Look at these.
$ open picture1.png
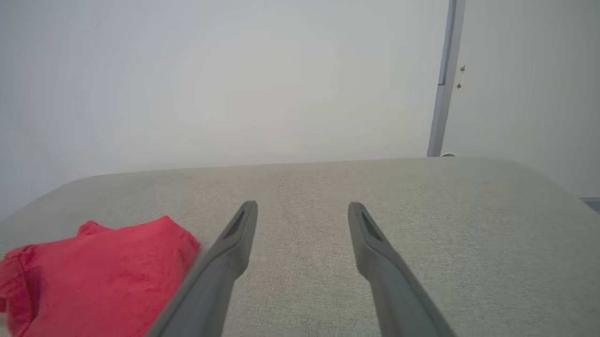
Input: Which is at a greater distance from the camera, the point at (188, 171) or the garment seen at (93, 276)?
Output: The point at (188, 171)
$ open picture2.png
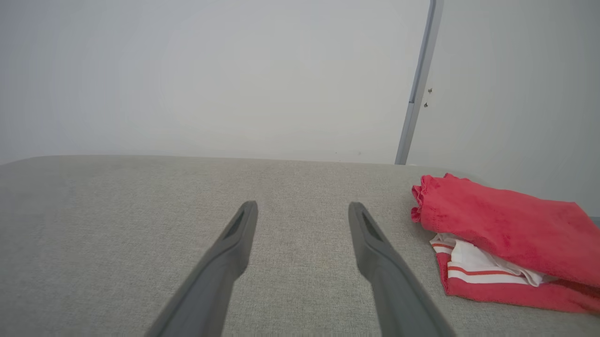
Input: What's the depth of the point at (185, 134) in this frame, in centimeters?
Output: Roughly 62.5 cm
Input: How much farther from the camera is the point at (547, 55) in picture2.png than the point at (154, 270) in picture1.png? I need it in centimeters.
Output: 35.3 cm
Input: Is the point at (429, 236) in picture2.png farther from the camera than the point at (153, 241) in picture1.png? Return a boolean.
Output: True
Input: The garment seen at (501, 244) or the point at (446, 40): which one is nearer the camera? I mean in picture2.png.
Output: The garment seen at (501, 244)
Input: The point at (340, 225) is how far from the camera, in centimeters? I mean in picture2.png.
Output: Roughly 28.2 cm
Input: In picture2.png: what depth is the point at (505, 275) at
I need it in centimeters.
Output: Roughly 21.5 cm
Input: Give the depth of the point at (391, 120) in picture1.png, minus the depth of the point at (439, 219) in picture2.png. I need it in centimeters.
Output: 33.1 cm
